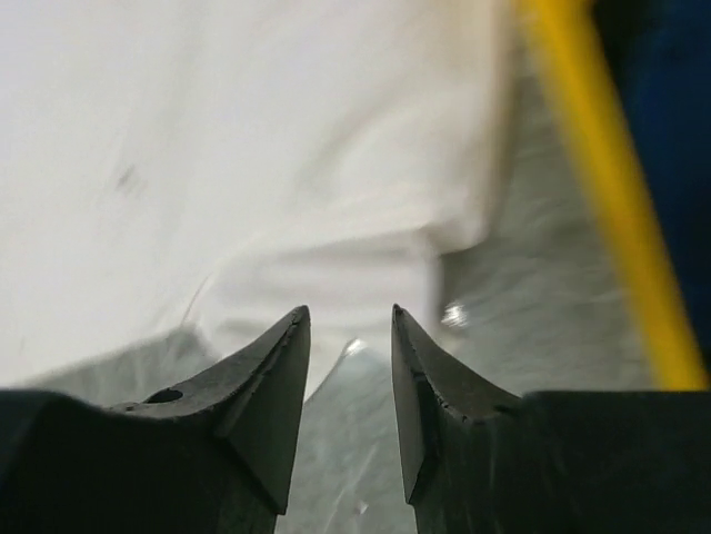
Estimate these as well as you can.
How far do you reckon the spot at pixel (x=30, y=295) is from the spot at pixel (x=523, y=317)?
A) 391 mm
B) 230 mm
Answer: A
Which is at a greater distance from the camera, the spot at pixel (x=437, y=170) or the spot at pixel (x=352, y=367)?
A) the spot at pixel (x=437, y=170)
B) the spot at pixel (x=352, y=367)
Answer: B
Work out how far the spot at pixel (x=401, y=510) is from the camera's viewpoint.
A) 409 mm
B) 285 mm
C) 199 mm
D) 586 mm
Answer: B
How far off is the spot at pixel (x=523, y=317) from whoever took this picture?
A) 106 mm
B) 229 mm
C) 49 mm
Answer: B
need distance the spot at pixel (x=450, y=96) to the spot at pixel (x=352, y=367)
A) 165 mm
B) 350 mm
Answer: A
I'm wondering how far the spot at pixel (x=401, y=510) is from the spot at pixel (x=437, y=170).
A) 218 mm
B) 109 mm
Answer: A
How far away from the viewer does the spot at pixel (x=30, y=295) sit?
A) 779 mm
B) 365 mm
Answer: B
